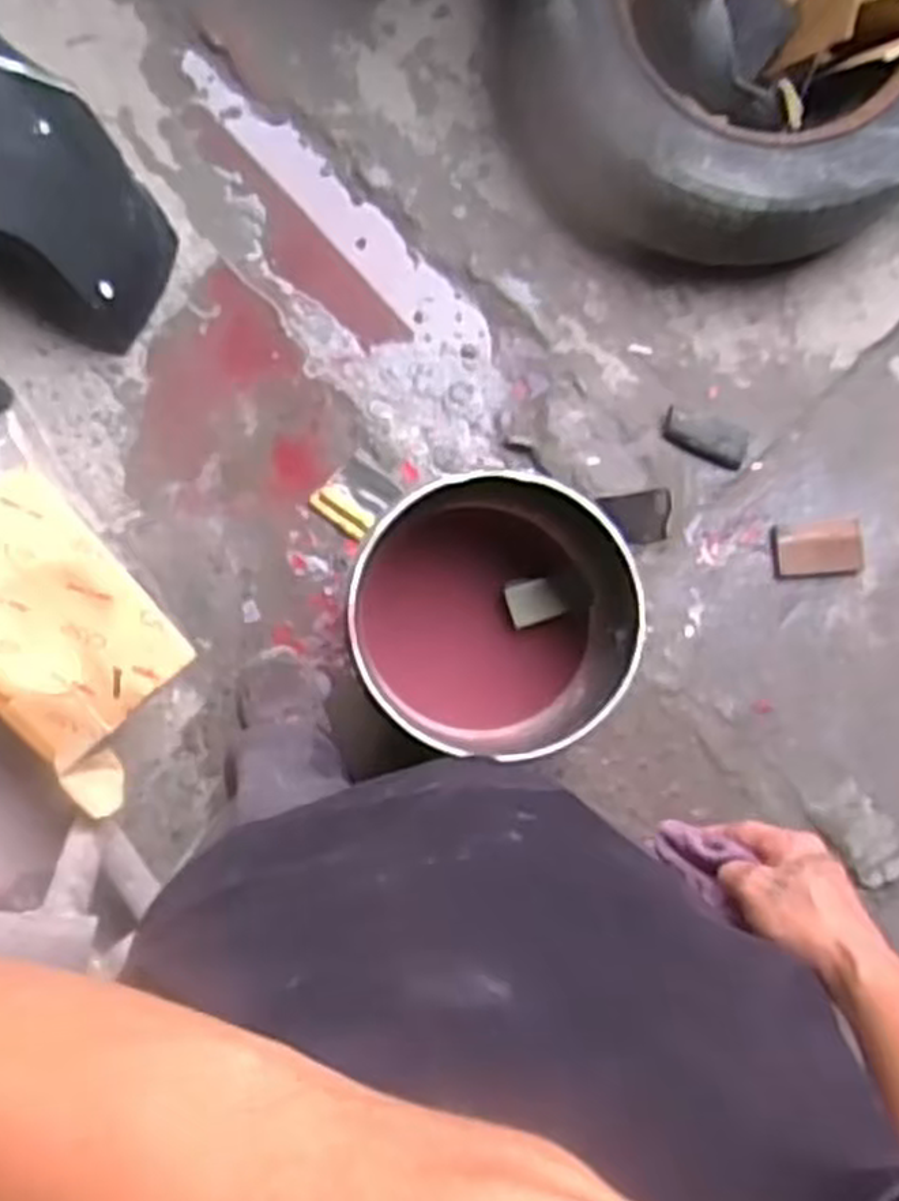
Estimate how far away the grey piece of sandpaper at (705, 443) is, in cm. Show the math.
Endpoints: (661, 420), (749, 455)
Physical span ≈ 13.1 cm
Span in the image = sqrt((749 - 661)^2 + (455 - 420)^2) = 95 px
Focal length ≈ 1010 px
Depth = focal length * physical span / span in the image = 1010 * 13.1 / 95 = 139.3 cm
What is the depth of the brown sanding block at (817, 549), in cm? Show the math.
Endpoints: (770, 552), (864, 545)
Physical span ≈ 12.8 cm
Span in the image = sqrt((864 - 770)^2 + (552 - 545)^2) = 94 px
Depth = focal length * physical span / span in the image = 1010 * 12.8 / 94 = 137.5 cm
